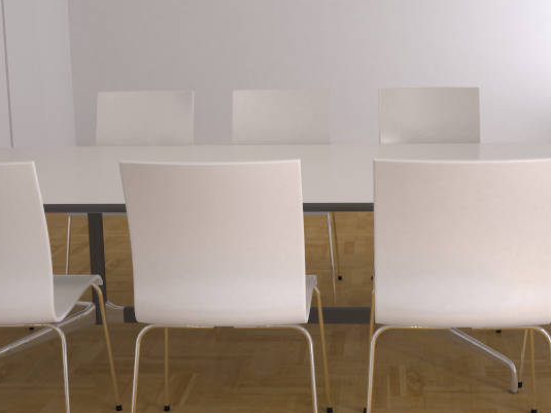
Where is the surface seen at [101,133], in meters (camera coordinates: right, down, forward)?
(-0.84, -0.35, 4.43)

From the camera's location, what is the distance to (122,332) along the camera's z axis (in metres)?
3.86

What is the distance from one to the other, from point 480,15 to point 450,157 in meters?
5.23

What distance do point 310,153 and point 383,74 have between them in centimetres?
507

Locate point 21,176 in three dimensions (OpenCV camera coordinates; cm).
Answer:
(-67, -8, 243)

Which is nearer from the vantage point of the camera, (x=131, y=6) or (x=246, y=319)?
(x=246, y=319)

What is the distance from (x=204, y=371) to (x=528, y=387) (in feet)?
3.81

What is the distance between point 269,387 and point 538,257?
1.22m

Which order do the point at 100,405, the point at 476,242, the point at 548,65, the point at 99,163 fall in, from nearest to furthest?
the point at 476,242 → the point at 100,405 → the point at 99,163 → the point at 548,65

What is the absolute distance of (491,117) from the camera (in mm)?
8575

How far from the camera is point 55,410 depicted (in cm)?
314

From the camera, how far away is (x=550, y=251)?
2395mm

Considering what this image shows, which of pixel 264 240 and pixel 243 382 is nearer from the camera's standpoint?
pixel 264 240

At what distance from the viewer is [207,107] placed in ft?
29.0

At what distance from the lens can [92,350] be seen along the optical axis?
3.66 m

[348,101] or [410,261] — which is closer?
[410,261]

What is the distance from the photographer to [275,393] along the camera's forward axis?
126 inches

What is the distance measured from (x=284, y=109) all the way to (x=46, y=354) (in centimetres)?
157

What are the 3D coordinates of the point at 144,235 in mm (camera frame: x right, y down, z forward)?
(-351, 76, 2490)

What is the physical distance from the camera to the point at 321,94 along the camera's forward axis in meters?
4.33

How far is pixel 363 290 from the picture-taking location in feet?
14.1

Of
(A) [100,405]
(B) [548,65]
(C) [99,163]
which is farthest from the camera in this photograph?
(B) [548,65]

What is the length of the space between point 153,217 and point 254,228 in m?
0.27
